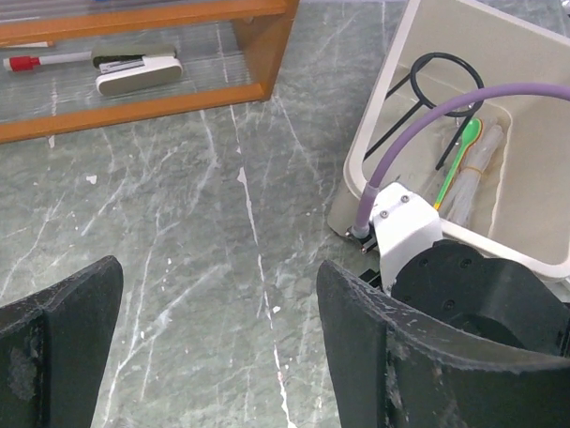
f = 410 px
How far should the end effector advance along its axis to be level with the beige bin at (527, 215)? approx. 18.7 centimetres
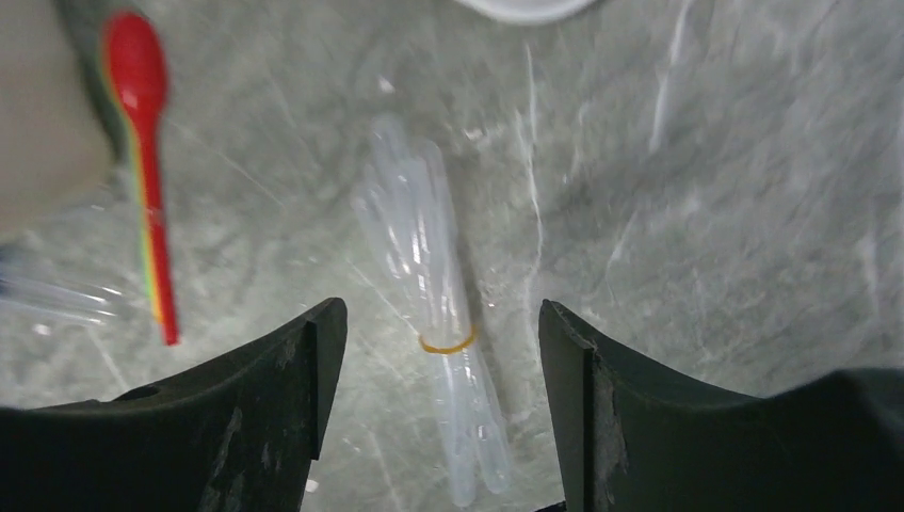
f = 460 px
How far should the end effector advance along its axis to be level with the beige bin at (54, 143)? approx. 5.0 centimetres
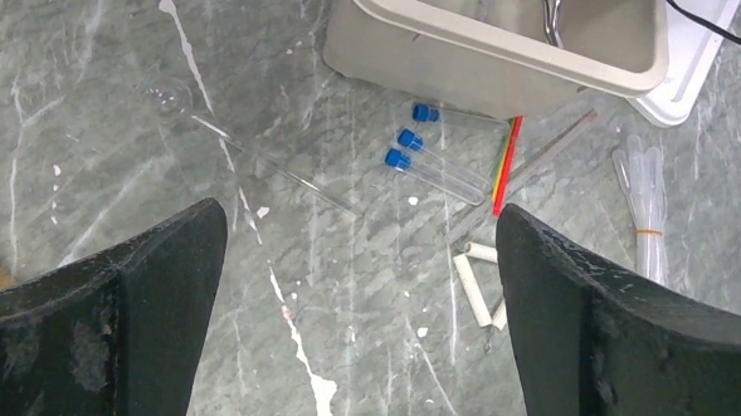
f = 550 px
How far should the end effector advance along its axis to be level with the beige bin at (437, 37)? approx. 15.3 centimetres
